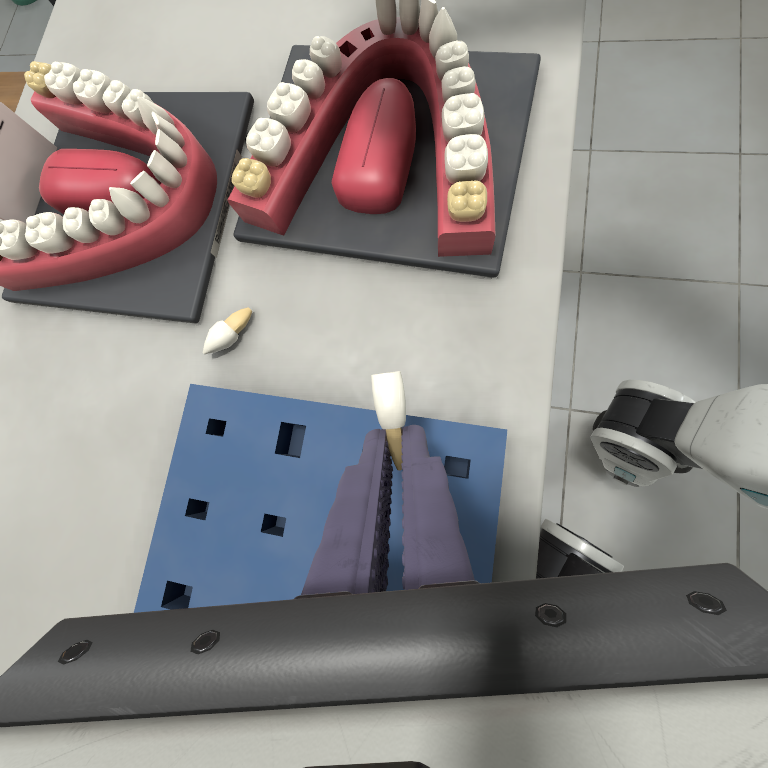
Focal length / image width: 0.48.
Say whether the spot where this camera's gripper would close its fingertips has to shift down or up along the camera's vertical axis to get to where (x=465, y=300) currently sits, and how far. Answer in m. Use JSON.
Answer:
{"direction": "up", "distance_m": 0.105}

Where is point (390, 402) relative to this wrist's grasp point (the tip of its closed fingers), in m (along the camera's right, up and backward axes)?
(-0.004, 0.025, 0.018)

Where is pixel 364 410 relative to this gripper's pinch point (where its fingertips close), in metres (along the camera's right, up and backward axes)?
(-0.022, 0.015, -0.079)

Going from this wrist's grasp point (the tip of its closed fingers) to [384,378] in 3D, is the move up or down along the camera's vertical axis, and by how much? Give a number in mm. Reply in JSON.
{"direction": "up", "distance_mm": 37}

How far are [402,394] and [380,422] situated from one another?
0.018 metres

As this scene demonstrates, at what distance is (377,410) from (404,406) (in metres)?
0.014

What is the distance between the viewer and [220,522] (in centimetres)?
28.4

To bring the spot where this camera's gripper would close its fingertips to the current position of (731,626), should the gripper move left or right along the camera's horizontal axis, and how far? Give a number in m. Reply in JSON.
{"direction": "right", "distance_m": 0.044}

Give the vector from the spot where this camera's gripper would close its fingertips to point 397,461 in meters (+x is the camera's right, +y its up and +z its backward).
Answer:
(0.000, -0.005, 0.010)

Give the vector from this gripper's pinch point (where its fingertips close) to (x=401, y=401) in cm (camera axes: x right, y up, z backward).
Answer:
(0.2, 2.6, 1.7)

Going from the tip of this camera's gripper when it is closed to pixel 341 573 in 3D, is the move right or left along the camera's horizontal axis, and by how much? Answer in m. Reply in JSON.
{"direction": "left", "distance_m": 0.018}

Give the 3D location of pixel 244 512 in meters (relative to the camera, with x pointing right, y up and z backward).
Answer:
(-0.103, -0.095, -0.283)

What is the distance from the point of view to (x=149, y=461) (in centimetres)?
33.7

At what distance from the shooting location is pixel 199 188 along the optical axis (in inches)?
13.54

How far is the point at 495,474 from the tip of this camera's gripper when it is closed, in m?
0.094

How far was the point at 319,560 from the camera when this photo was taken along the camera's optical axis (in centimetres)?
10.1

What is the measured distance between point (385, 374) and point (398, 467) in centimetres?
4.9

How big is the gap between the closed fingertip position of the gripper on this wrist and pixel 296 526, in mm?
120

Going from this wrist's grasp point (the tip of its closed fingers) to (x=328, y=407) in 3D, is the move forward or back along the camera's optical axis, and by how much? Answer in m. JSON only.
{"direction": "forward", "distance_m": 0.083}

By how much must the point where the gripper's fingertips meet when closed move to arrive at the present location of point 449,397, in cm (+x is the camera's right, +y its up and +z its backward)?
(4.6, 2.4, -10.3)
